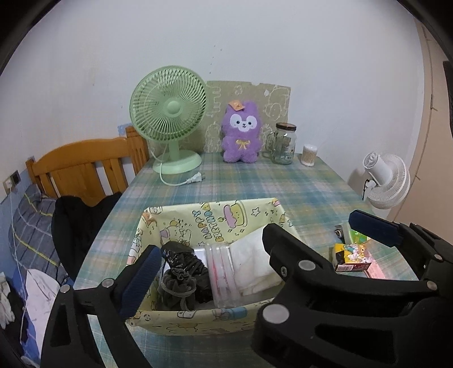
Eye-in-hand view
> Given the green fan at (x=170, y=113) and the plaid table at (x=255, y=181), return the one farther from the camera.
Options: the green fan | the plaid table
the plaid table
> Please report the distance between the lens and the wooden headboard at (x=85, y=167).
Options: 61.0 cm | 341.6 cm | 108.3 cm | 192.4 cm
61.0 cm
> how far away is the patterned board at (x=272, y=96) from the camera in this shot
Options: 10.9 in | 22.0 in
22.0 in
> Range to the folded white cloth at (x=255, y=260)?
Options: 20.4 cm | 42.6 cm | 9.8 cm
20.4 cm
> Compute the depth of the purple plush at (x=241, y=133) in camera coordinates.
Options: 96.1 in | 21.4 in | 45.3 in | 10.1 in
21.4 in
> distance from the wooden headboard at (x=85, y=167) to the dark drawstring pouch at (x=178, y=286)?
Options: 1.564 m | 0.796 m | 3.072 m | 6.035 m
0.796 m
